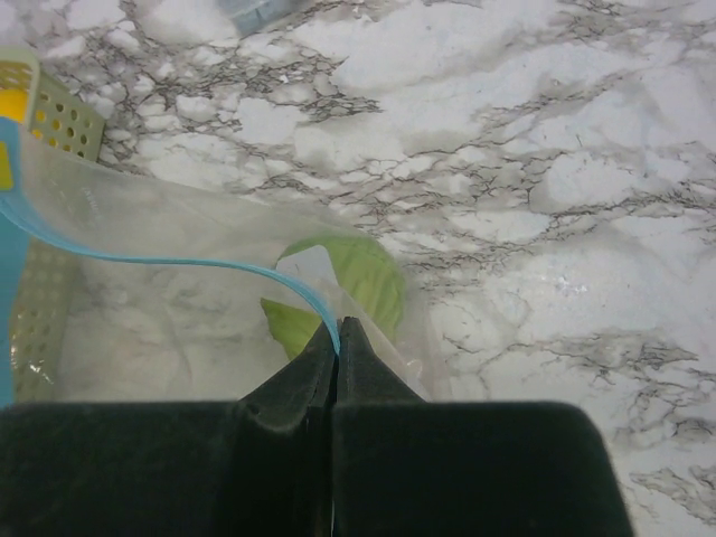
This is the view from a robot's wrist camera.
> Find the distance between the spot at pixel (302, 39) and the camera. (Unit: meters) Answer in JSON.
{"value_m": 0.382}
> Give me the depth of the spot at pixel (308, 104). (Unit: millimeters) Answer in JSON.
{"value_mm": 375}
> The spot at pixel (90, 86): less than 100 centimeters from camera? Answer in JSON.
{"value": true}
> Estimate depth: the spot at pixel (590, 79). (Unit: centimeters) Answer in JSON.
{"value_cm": 35.0}
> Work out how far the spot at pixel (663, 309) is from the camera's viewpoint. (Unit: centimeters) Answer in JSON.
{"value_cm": 32.7}
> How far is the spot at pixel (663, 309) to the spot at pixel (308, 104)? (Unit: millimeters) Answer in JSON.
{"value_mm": 326}
